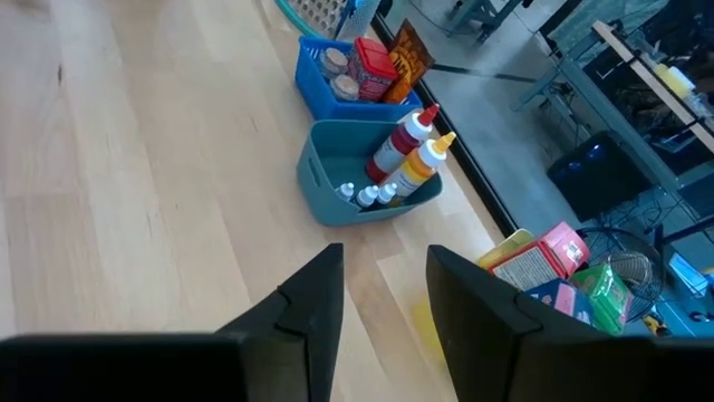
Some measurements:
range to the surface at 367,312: 34.8 centimetres
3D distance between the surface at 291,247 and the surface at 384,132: 18.2 centimetres
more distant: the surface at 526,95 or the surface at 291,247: the surface at 526,95
